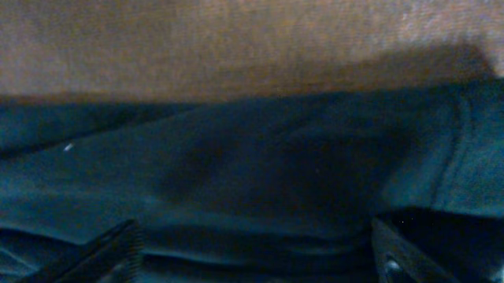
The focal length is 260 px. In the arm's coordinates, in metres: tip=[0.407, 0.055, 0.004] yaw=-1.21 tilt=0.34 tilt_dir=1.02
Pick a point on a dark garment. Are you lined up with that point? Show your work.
Dark garment: pixel (254, 181)
Going straight down, the gripper lands at: (253, 224)
Offset right in the picture ≈ 0.000 m
Offset up in the picture ≈ 0.018 m
Picture right, in the arm's axes = (cos(yaw), sin(yaw)) = (cos(-1.21), sin(-1.21)) = (0.353, -0.936)
Picture up, in the arm's axes = (-sin(yaw), cos(yaw)) = (0.936, 0.353)
Move = offset right × picture right + offset up × picture up = 0.000 × (0.353, -0.936) + 0.018 × (0.936, 0.353) = (0.017, 0.006) m
New position = tip + move = (0.407, 0.055) + (0.017, 0.006) = (0.424, 0.061) m
Distance to move = √(0.017² + 0.006²) = 0.018 m
Lined up (within 0.02 m)? 0.018 < 0.02, so yes
